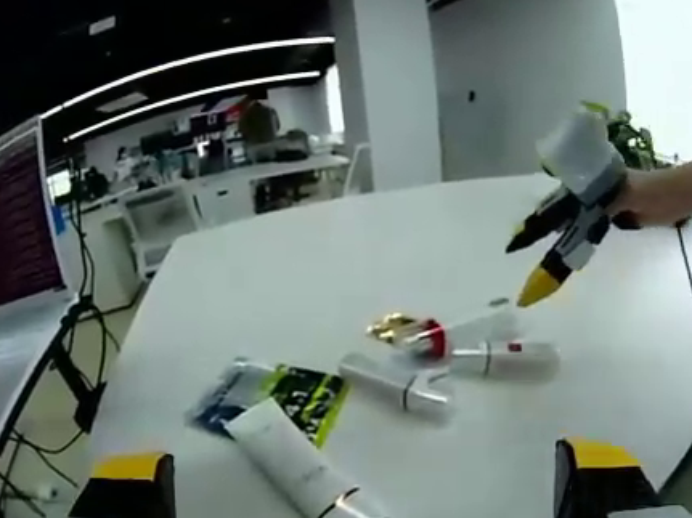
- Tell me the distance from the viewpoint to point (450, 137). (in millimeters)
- 3692 mm.
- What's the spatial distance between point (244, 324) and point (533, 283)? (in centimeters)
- 40.0 cm.
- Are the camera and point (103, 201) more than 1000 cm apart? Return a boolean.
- False
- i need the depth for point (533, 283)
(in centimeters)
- 30.9 cm.
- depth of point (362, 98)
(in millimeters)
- 2770 mm.
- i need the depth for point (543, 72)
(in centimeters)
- 225.6 cm.
